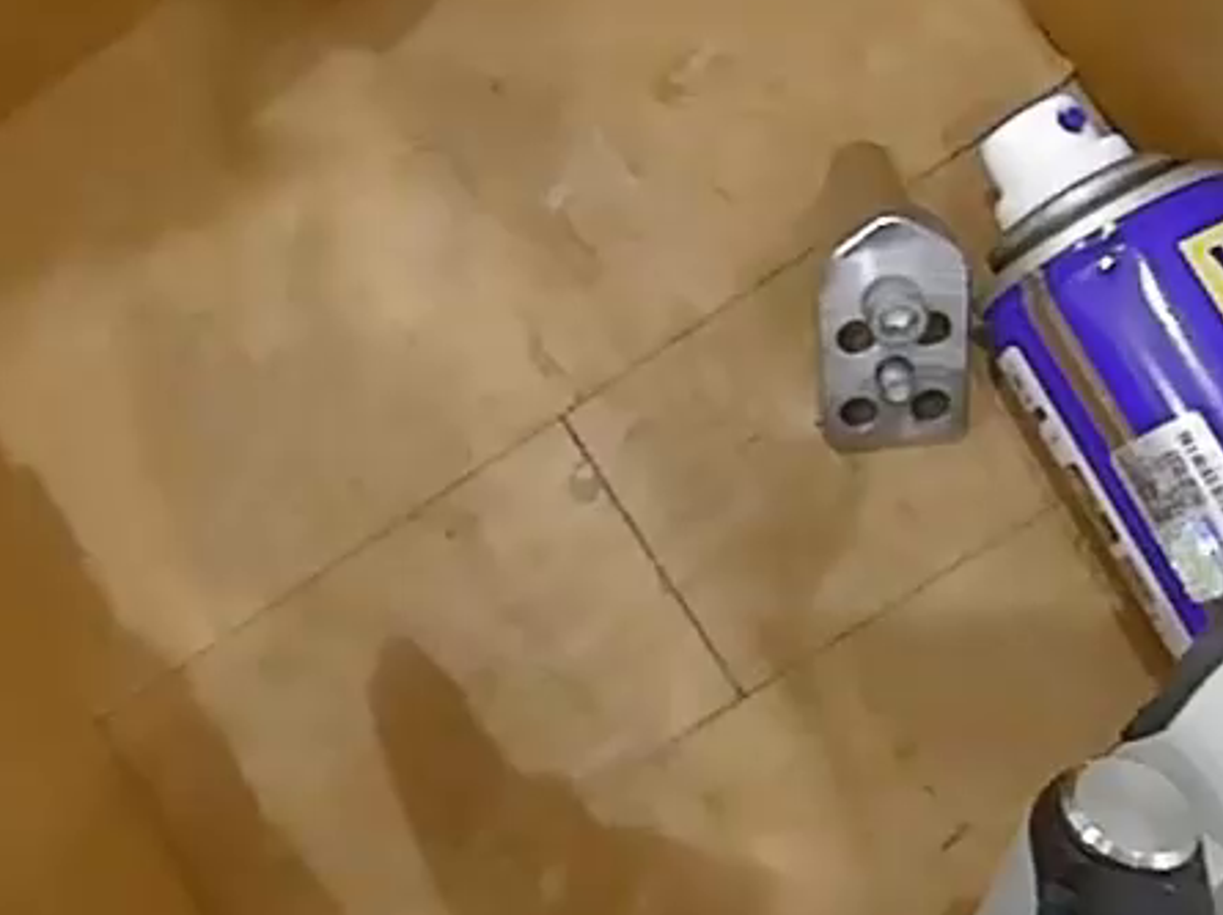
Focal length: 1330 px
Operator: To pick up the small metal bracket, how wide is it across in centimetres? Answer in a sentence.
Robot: Side to side, the width of the small metal bracket is about 2.5 centimeters.
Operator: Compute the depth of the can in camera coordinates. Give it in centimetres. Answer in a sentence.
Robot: The distance from the camera to the can is 18.3 centimeters.
